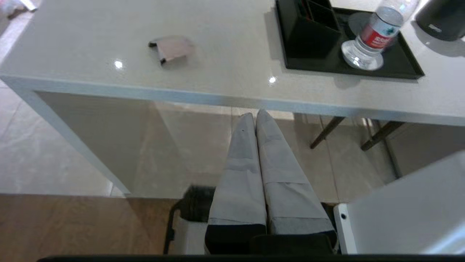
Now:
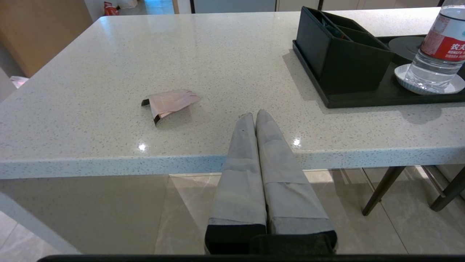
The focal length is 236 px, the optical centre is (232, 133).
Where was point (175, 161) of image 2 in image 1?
[176, 94]
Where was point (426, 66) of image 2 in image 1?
[360, 48]
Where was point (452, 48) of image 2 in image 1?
[375, 39]
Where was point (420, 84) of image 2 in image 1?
[354, 59]
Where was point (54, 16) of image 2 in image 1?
out of view
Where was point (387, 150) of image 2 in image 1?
[313, 104]
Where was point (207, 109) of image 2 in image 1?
[200, 57]
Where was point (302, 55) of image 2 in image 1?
[279, 18]
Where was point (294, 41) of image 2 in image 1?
[276, 1]
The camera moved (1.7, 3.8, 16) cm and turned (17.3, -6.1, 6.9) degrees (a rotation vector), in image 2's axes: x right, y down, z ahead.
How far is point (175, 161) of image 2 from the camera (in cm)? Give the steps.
Match in image 1: (176, 94)
Lens distortion: small
Without the rotation = (176, 94) rotated by (-17.3, 6.1, -6.9) degrees = (202, 171)
Parallax in x = 202 − 175 = 27 px
Pixels from centre = 202 − 232 = -30 px
Depth = (focal length × move right − pixels from centre × move ahead) ÷ parallax = (236 × 1.7 − (-30) × 16) ÷ 27 = (401.2 − (-480)) ÷ 27 = 881.2 ÷ 27 = 32.6 cm
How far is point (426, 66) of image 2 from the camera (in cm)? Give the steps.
Match in image 1: (360, 48)
Lens distortion: small
Without the rotation = (360, 48) rotated by (-17.3, 6.1, -6.9) degrees = (377, 104)
Parallax in x = 377 − 426 = -49 px
Pixels from centre = 377 − 232 = 145 px
Depth = (focal length × move right − pixels from centre × move ahead) ÷ parallax = (236 × 1.7 − 145 × 16) ÷ (-49) = (401.2 − 2320) ÷ (-49) = -1918.8 ÷ (-49) = 39.2 cm
